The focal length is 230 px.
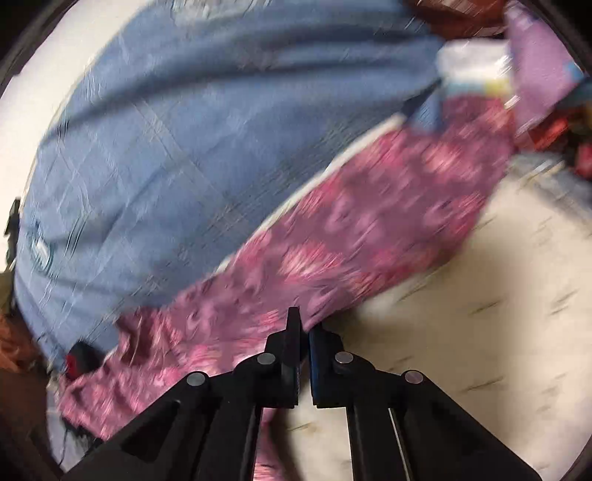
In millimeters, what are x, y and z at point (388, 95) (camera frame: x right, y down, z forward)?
(98, -174, 195)

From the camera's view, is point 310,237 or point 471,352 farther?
point 310,237

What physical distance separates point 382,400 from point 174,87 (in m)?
0.282

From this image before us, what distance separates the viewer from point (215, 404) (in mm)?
64

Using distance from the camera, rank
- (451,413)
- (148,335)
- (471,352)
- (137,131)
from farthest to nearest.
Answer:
(148,335), (137,131), (471,352), (451,413)

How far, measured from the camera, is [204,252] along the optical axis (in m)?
0.251

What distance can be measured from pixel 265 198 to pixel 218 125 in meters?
0.095

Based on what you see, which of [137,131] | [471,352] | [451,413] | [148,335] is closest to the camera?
[451,413]

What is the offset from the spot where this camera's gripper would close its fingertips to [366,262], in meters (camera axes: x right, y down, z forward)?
(0.046, -0.029, 0.029)

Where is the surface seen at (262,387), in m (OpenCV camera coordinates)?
(-0.013, 0.048, 0.070)

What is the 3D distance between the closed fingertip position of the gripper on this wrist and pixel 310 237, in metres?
0.088

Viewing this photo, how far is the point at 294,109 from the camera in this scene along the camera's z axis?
0.198 m

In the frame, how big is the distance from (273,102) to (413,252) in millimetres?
191

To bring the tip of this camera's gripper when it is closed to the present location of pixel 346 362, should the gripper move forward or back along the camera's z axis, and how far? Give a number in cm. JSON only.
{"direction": "back", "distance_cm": 5.4}

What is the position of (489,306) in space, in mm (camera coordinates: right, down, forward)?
(119, 34, 104)

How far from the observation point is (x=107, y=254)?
0.241 metres

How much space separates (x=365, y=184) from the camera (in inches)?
7.63

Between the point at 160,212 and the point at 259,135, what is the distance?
0.142 meters

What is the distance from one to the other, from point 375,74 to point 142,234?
0.334 metres

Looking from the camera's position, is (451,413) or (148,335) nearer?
(451,413)

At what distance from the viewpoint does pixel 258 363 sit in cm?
7.8

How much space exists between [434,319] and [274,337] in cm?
9.9

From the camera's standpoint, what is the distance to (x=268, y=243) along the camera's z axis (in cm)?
21.9

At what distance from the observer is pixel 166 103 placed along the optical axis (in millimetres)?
169

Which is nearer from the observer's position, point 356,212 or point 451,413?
point 451,413

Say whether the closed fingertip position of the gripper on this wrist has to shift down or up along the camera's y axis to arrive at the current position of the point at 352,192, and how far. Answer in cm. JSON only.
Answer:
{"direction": "up", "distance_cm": 9.0}

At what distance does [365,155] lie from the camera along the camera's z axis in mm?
200
